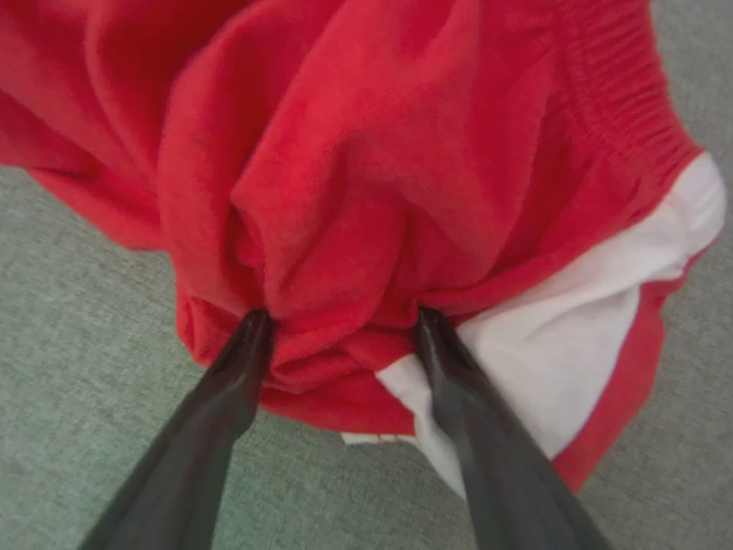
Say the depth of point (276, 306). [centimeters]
8.9 cm

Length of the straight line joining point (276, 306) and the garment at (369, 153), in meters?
0.041 m

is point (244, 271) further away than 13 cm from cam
no

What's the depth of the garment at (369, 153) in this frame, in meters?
0.072 m

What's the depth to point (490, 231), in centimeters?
7.7 cm

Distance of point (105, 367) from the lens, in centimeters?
11.0 cm

